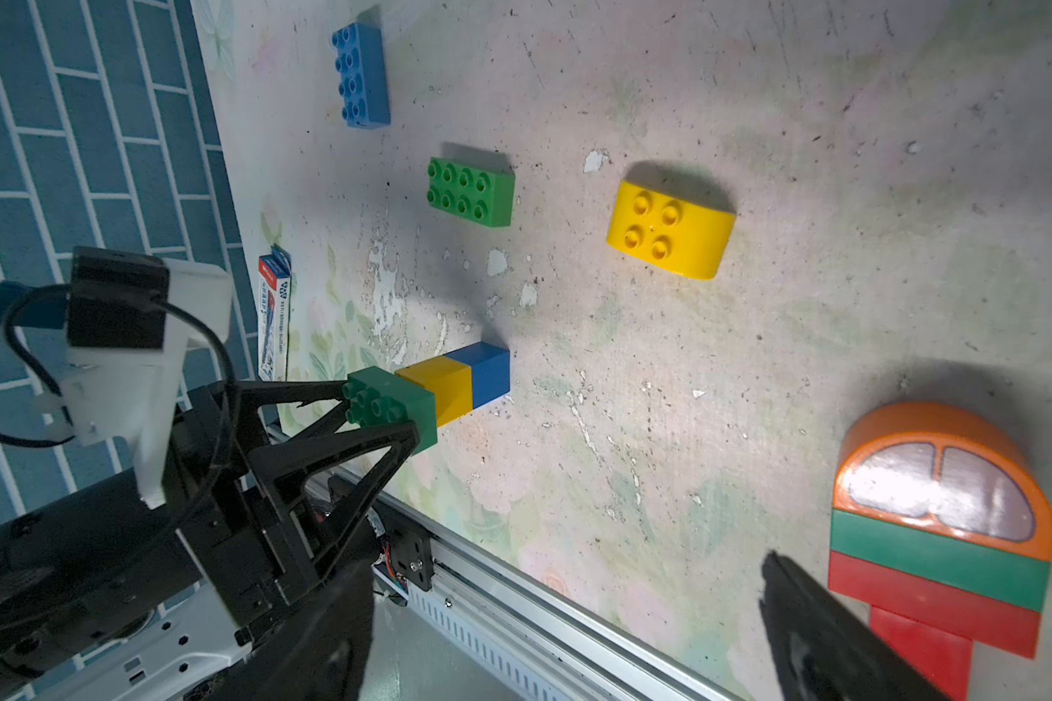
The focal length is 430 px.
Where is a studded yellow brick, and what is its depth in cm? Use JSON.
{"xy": [676, 233], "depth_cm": 20.7}
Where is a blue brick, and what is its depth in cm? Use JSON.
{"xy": [359, 40], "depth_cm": 32.3}
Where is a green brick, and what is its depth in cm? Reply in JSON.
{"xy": [469, 191], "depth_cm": 28.4}
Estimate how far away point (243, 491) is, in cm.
18.7
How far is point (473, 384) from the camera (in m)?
0.294
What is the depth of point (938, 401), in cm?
17.5
